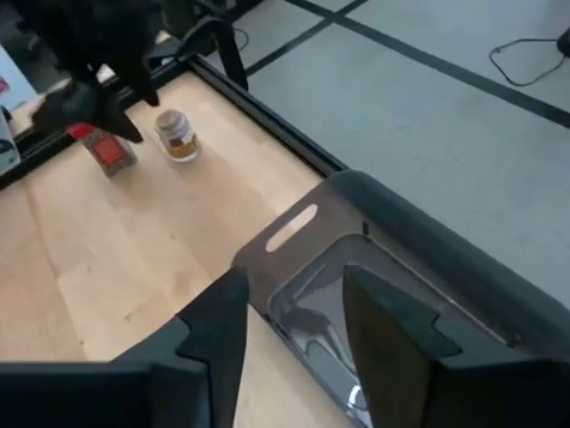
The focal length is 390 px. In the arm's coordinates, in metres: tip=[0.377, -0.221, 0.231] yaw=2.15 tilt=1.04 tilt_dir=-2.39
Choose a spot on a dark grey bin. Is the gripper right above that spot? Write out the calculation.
Dark grey bin: pixel (436, 272)
Where the gripper would land: (357, 421)
Offset right in the image ≈ 0.081 m
Offset up in the image ≈ 0.104 m
Image right, in the arm's axes = (cos(yaw), sin(yaw)) = (cos(2.15), sin(2.15)) = (-0.547, 0.837)
Image up, in the arm's axes = (-sin(yaw), cos(yaw)) = (-0.837, -0.547)
Move = offset right × image right + offset up × image up = 0.081 × (-0.547, 0.837) + 0.104 × (-0.837, -0.547) = (-0.131, 0.011) m
Target = tip + move = (0.377, -0.221) + (-0.131, 0.011) = (0.246, -0.210) m
Length of the move = √((-0.131)² + 0.011²) = 0.131 m
Lined up (within 0.02 m)? 0.131 ≥ 0.02, so no
